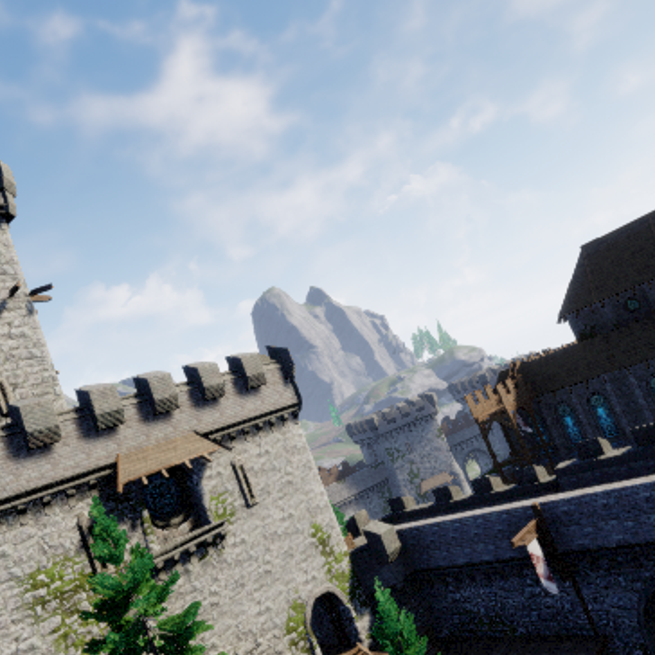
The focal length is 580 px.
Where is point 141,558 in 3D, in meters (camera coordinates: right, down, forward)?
(-7.07, 8.80, 21.04)

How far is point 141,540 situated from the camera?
24.9 metres

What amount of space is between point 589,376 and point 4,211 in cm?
4616

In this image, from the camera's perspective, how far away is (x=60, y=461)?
23.5 metres

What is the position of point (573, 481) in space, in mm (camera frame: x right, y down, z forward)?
(13260, 8472, 31324)

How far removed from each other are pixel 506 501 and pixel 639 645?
31.3 ft

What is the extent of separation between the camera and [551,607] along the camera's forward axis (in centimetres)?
2956

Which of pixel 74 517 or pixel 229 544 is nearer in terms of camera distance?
pixel 74 517

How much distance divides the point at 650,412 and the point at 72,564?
147 feet

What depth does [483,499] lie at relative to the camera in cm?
3522

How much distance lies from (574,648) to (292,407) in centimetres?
1895

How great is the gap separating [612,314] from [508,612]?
3077cm

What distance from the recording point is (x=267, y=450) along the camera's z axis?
31.8 meters

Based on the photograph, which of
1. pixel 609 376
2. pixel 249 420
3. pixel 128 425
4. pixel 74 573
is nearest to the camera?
pixel 74 573

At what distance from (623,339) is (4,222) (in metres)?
47.3

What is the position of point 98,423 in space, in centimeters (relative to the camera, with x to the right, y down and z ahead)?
(-1019, 434, 2491)

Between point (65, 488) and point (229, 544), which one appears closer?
point (65, 488)

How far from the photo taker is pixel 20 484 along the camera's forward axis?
22.1 metres

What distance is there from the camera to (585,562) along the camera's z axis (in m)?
28.2

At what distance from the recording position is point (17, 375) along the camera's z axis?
2933 centimetres

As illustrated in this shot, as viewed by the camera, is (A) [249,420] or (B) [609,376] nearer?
(A) [249,420]

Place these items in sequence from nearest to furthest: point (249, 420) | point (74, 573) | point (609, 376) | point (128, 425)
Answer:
point (74, 573), point (128, 425), point (249, 420), point (609, 376)

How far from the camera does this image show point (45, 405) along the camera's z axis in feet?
77.2
